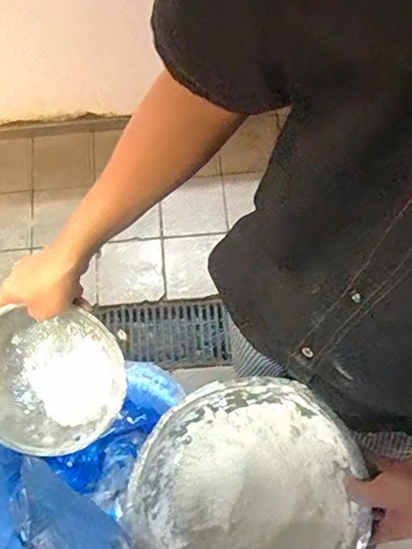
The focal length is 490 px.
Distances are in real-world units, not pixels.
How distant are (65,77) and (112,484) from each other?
1.177 m

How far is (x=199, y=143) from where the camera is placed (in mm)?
463

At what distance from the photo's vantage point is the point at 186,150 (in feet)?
1.521

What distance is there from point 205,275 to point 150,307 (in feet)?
0.651

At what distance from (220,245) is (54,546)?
2.526 ft

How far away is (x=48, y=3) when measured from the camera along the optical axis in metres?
1.306

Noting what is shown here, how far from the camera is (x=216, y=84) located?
43.8 centimetres

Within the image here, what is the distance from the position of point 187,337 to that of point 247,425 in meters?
0.855

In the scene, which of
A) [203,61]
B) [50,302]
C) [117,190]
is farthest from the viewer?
[50,302]

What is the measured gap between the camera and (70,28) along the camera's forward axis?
1394 millimetres

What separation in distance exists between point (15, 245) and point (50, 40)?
61.9 cm

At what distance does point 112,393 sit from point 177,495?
6.33 inches

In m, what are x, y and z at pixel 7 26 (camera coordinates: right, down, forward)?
(-0.542, -0.668, 1.308)

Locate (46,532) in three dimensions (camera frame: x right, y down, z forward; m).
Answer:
(-0.329, 0.526, 0.968)

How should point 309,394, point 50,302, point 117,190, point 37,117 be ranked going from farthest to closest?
1. point 37,117
2. point 309,394
3. point 50,302
4. point 117,190

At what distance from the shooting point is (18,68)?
4.702ft

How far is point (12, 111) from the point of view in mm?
1565

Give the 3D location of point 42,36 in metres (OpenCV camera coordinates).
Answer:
(-0.464, -0.666, 1.369)

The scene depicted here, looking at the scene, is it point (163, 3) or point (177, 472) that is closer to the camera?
point (163, 3)

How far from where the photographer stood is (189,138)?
1.504ft

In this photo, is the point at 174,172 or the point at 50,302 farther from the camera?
the point at 50,302

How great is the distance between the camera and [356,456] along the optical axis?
566 mm

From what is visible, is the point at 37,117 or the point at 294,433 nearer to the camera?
the point at 294,433
